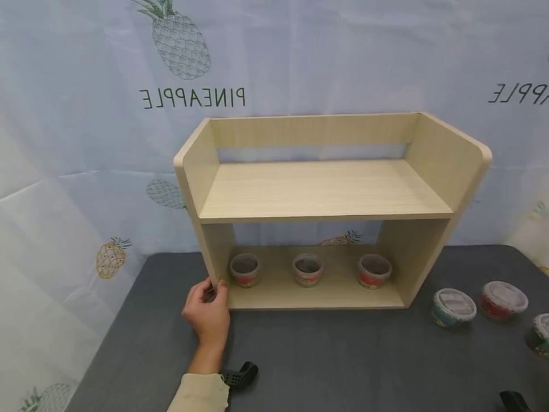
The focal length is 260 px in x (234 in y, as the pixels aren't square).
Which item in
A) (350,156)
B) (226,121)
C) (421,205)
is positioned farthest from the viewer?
(350,156)

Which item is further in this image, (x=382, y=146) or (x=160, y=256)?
(x=160, y=256)

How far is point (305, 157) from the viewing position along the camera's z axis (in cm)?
55.1

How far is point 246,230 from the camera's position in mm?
692

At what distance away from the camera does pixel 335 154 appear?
21.43 inches

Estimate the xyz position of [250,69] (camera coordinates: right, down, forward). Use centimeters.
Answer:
(-4.0, -25.5, 44.4)

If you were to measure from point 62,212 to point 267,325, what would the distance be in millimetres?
532

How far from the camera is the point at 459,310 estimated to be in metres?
0.503

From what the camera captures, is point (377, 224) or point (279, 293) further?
point (377, 224)

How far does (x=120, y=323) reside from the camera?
556mm

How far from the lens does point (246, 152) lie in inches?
21.25

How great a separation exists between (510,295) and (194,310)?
61.4 centimetres

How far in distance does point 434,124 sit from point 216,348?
1.802 ft

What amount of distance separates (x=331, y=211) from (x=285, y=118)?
223 mm

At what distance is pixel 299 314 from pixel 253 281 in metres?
0.129

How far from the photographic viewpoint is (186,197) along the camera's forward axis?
0.362 metres

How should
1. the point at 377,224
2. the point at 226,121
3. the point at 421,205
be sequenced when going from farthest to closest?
the point at 377,224 → the point at 226,121 → the point at 421,205

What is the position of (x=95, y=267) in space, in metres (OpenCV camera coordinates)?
(-0.448, 0.171, 0.658)

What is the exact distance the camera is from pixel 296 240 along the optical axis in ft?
2.391

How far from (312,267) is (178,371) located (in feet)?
1.119

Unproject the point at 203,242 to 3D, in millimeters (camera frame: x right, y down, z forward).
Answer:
(-115, 66, 429)

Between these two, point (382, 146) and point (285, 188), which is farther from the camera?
point (382, 146)

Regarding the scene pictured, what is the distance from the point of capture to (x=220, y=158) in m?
0.545
